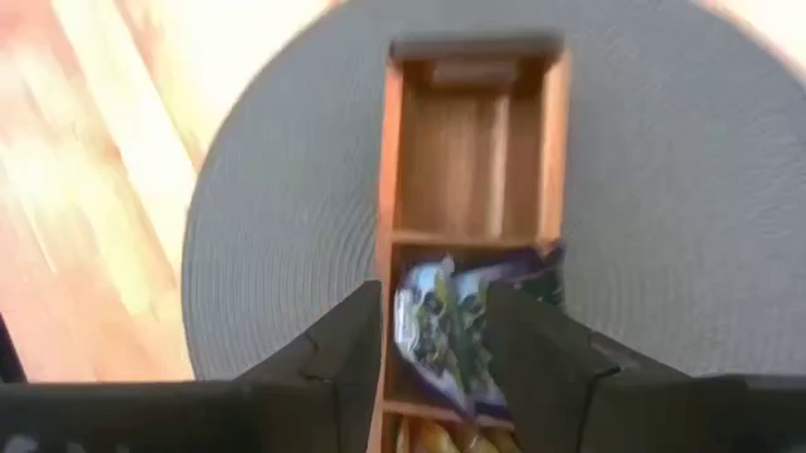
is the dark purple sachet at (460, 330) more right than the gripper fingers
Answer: yep
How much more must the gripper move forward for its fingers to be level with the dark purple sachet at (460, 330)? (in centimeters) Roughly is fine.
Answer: 4 cm.
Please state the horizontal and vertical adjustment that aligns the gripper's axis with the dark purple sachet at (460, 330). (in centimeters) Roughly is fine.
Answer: 1 cm right, 4 cm down.
